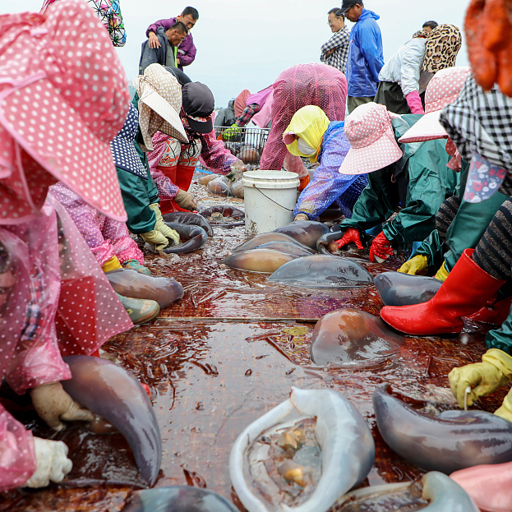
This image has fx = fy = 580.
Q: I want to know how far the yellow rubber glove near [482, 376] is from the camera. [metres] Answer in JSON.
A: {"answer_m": 1.44}
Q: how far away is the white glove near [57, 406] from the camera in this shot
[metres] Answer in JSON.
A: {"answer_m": 1.24}
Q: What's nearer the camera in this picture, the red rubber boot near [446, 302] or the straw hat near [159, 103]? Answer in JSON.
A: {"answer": "red rubber boot"}
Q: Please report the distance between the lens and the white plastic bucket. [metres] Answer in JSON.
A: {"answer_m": 2.96}
